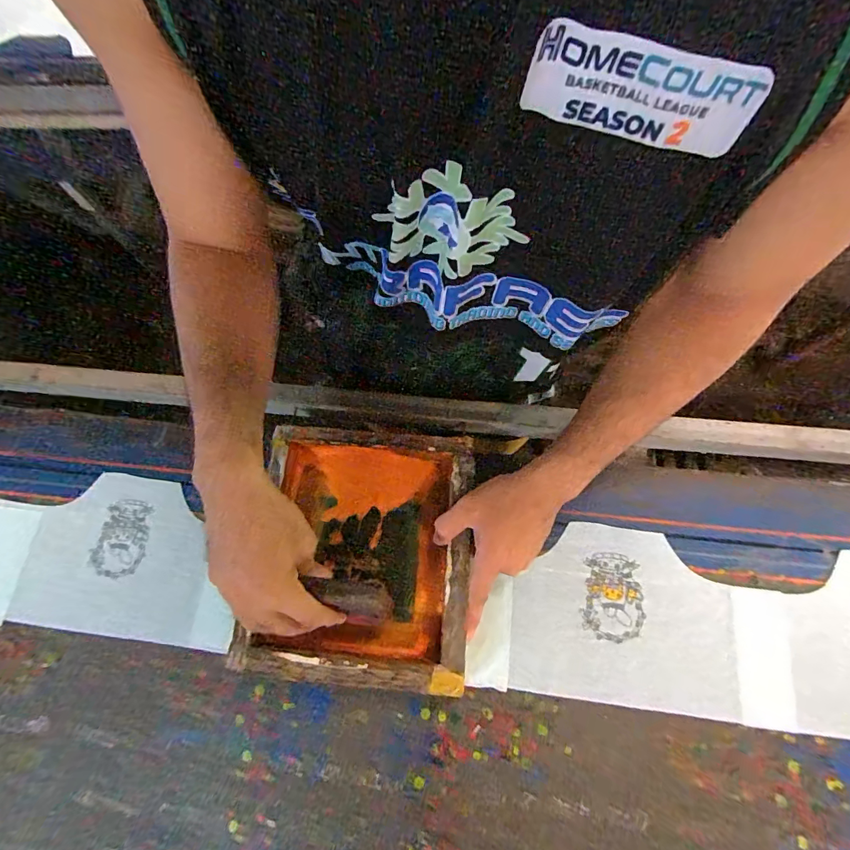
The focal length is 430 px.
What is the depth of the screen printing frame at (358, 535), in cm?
45.1
